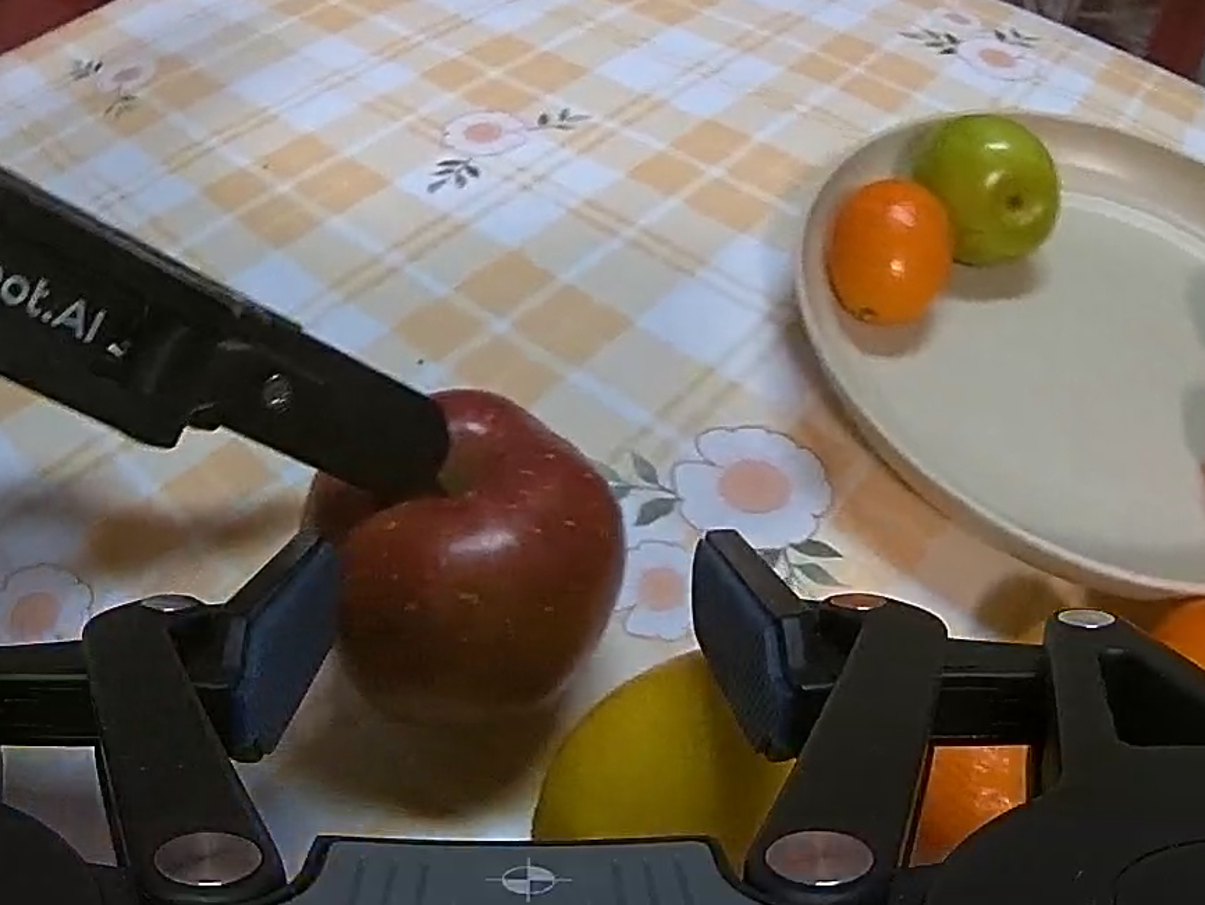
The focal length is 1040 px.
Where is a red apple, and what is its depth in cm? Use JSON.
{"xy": [475, 591], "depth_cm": 14.1}
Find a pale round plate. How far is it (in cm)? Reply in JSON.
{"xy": [1062, 396], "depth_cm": 25.9}
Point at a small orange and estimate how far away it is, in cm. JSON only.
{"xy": [884, 245], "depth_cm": 26.9}
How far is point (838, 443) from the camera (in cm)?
25.7
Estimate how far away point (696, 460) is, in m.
0.255
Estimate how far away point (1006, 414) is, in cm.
25.6
